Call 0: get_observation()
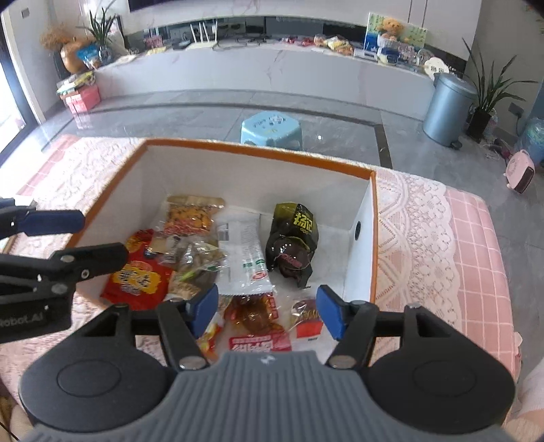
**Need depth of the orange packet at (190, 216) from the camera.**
33.0 cm

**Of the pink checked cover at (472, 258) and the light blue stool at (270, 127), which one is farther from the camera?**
the light blue stool

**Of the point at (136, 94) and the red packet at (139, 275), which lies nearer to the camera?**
the red packet at (139, 275)

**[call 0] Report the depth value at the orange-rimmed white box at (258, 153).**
27.5 cm

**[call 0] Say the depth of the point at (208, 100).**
141.1 cm

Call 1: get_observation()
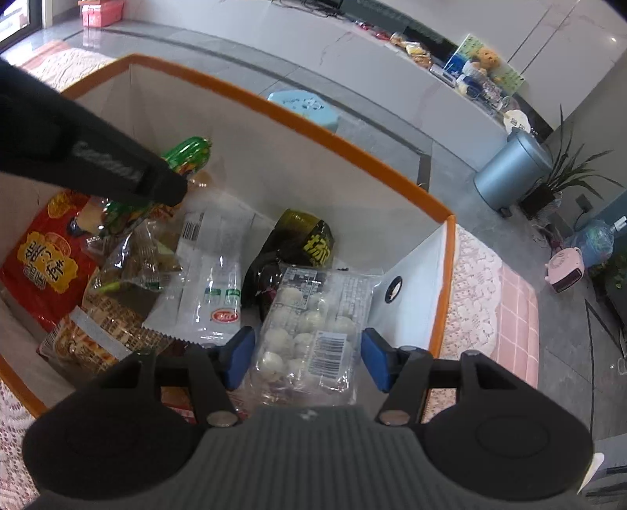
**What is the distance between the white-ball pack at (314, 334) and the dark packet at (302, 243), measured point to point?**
8.8 cm

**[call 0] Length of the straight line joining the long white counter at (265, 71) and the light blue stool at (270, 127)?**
68.2 cm

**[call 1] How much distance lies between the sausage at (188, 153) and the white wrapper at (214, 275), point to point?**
8.2 cm

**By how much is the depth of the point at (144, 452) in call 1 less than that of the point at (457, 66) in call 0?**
104.2 cm

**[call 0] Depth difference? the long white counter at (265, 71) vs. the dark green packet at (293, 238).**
103.3 cm

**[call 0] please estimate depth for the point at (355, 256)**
27.4 cm

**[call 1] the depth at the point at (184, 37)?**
113.7 cm

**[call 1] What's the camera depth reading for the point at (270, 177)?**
21.4 cm

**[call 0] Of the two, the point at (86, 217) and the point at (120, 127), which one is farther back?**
the point at (120, 127)

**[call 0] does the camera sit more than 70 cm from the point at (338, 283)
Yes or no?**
no

